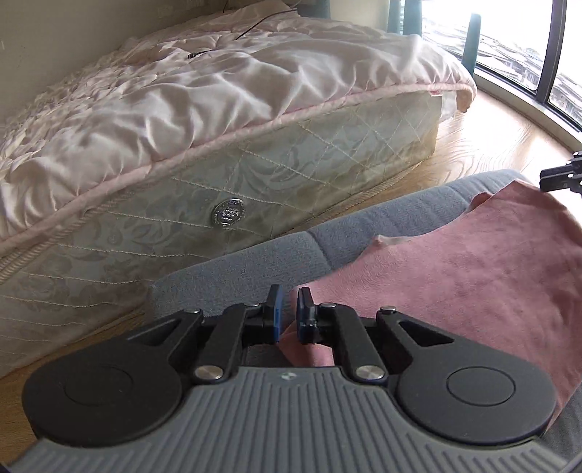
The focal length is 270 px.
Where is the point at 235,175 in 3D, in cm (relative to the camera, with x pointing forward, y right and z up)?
(30.4, -6.4, 6.3)

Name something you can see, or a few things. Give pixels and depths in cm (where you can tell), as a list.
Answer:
- rumpled pale pink quilt (182,109): 20.8 cm
- pink cloth (454,277): 21.9 cm
- window (527,43)

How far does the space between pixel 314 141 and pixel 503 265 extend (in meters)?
0.270

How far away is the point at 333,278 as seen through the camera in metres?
0.232

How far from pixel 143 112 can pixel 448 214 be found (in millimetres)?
337

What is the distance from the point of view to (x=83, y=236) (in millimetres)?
230

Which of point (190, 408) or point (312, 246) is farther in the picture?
point (312, 246)

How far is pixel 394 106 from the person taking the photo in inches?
14.15

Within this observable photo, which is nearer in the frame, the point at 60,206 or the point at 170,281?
the point at 60,206

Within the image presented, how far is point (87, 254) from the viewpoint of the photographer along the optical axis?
247mm

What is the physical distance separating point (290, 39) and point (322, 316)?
20.09 inches

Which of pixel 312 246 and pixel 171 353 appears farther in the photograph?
pixel 312 246

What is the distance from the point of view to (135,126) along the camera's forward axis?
0.636 feet

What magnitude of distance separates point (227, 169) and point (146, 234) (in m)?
0.122

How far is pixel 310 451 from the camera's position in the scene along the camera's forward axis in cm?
3.8

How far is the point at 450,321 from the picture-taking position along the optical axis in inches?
7.62

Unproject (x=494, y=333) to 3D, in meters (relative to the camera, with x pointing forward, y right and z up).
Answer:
(0.179, 0.181, -0.092)

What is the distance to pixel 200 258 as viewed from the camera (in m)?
0.365
